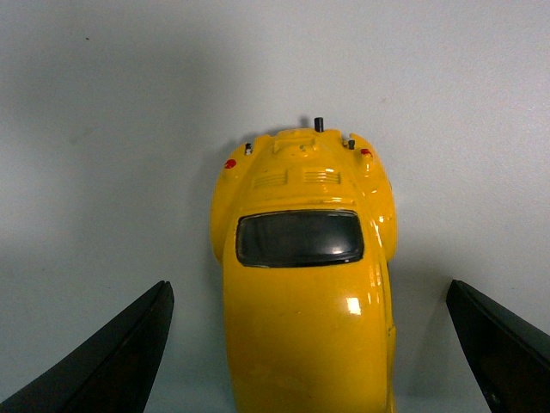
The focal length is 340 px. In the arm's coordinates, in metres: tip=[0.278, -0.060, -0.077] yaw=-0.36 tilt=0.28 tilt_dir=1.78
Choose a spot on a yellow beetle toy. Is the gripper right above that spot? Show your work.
Yellow beetle toy: at (305, 293)
Spot straight below the gripper: (304, 283)
Error right in the picture ≈ 0.001 m
Error up in the picture ≈ 0.013 m (as if seen from straight overhead; perspective puts the point's pixel below the landing spot)
Picture right, in the arm's axes = (cos(yaw), sin(yaw)) = (cos(-0.36), sin(-0.36)) = (0.936, -0.352)
Picture up, in the arm's axes = (-sin(yaw), cos(yaw)) = (0.352, 0.936)
Move = error right × picture right + error up × picture up = 0.001 × (0.936, -0.352) + 0.013 × (0.352, 0.936) = (0.006, 0.012) m
Goal = tip + move = (0.278, -0.060) + (0.006, 0.012) = (0.284, -0.048) m
Length of the move = √(0.006² + 0.012²) = 0.013 m
Lined up (within 0.02 m)? 0.013 < 0.02, so yes
